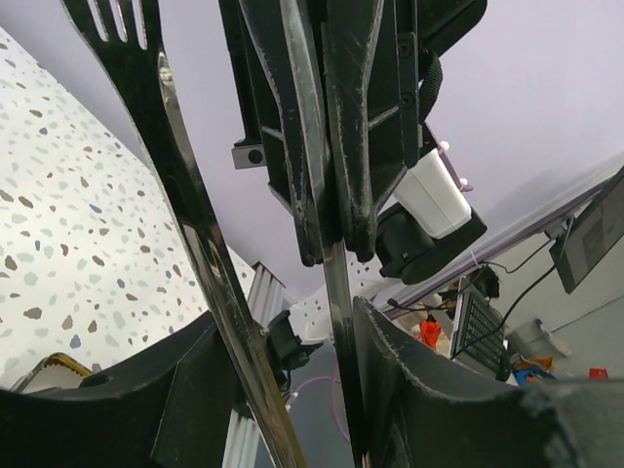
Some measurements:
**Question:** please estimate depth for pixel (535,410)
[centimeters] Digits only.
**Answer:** 3.3

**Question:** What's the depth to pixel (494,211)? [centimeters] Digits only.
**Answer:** 84.0

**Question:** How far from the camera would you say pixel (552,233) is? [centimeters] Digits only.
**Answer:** 82.1

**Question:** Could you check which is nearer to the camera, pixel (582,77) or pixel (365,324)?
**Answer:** pixel (365,324)

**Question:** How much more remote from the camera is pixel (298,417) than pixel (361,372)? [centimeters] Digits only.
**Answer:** 59.4

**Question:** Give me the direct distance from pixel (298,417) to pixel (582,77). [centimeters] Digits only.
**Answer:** 83.2

